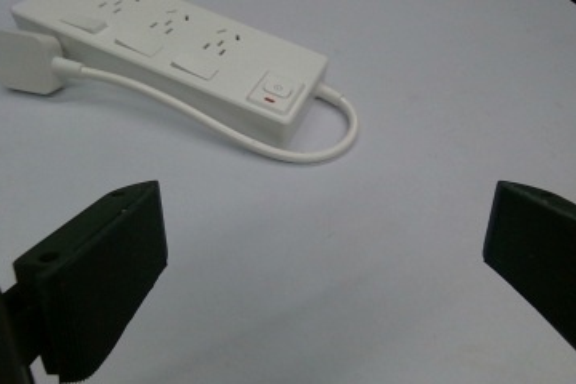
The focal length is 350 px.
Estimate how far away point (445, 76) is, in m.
0.326
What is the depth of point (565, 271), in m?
0.076
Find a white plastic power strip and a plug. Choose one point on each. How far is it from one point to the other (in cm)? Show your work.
White plastic power strip: pixel (216, 66), depth ≈ 23.9 cm
Plug: pixel (23, 52), depth ≈ 21.1 cm
Gap in the image plane ≈ 11.2 cm
Depth gap = 23.9 - 21.1 = 2.8 cm
Total distance = sqrt(gap in the image plane^2 + depth gap^2) = sqrt(11.2^2 + 2.8^2) = 11.5 cm
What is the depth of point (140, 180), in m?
0.206
